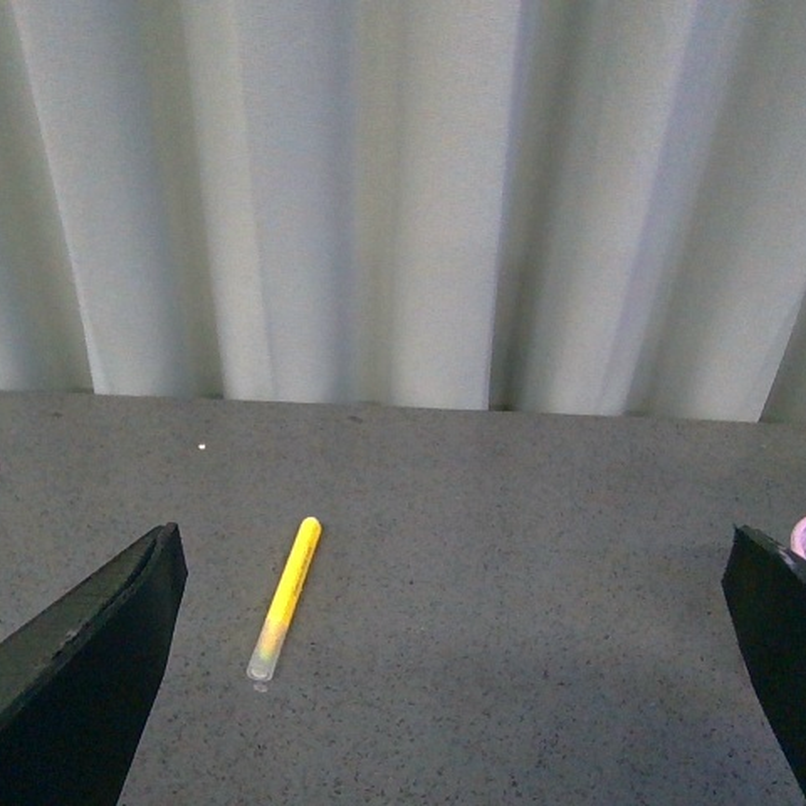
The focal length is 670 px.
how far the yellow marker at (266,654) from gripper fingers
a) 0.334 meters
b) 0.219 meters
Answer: a)
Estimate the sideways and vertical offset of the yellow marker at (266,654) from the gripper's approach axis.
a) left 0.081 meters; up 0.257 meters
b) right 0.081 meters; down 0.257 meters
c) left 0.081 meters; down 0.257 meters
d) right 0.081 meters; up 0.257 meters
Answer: c)
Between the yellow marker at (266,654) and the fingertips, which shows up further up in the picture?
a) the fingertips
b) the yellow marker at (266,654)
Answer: a)
